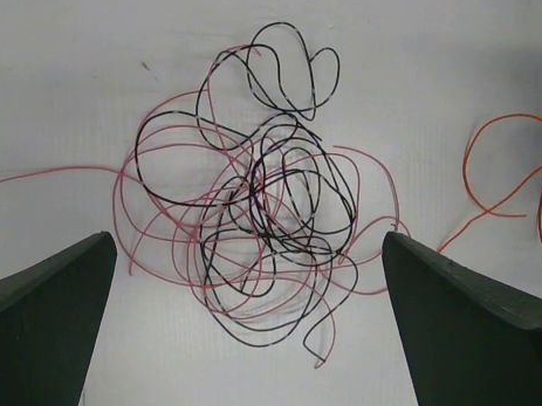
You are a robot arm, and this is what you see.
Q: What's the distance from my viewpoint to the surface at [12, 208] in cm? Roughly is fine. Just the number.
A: 29
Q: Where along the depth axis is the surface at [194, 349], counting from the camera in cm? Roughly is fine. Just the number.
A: 33
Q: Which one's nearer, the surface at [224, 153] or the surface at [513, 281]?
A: surface at [224, 153]
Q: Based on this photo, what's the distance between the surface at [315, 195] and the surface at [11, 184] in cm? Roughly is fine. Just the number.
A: 21
